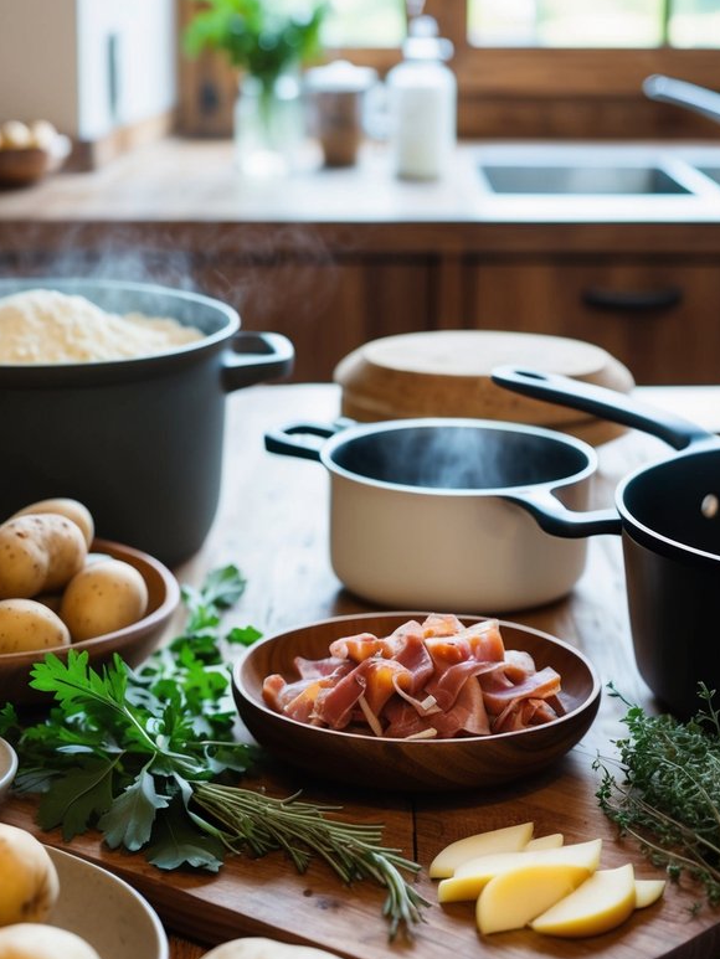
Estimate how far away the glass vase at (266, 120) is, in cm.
340.8
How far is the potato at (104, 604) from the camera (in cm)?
116.4
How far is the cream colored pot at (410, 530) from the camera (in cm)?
130.6
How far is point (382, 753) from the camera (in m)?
0.98
